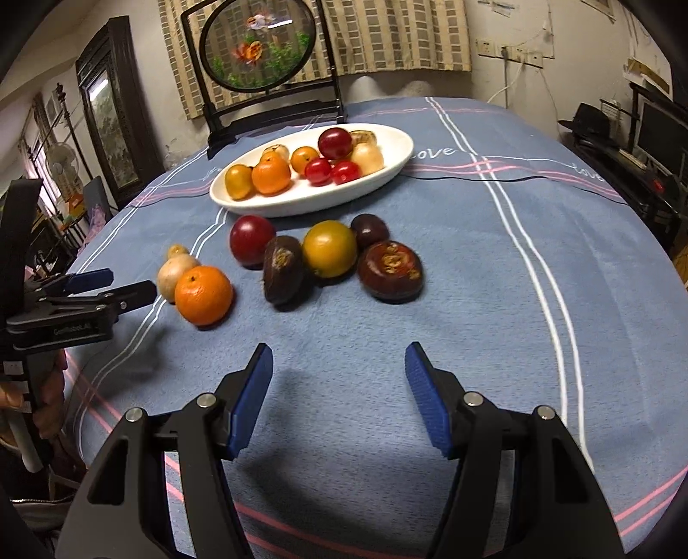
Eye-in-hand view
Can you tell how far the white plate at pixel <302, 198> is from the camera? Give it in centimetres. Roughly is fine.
The camera is 21 centimetres from the white plate at pixel <302, 198>.

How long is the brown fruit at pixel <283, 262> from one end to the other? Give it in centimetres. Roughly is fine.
4 centimetres, roughly.

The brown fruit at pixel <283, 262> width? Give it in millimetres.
25 millimetres or so.

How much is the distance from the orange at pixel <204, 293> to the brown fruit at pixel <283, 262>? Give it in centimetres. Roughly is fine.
Approximately 6 centimetres.

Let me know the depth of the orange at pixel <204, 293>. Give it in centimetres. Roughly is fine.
Its depth is about 16 centimetres.

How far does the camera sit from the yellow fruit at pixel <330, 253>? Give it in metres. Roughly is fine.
Approximately 0.16 metres.

